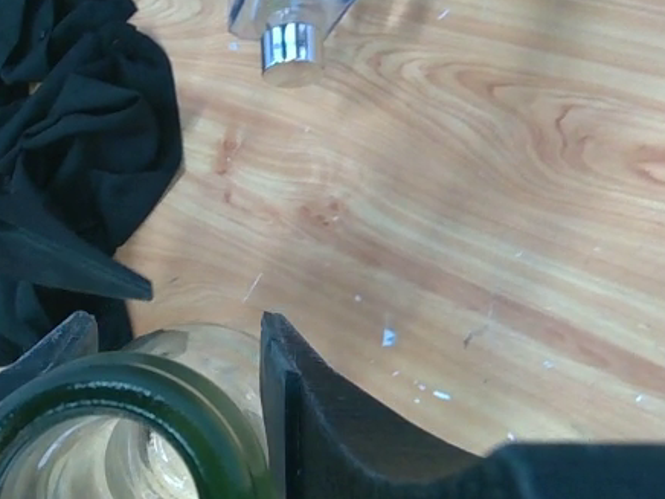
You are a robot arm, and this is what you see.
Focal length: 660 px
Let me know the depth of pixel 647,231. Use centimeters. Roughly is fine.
34
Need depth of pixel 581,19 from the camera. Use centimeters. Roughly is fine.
37
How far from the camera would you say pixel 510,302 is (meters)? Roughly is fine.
0.36
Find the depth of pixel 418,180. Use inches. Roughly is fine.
15
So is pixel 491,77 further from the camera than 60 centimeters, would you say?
No
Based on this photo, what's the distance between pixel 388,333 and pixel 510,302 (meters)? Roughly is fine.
0.07
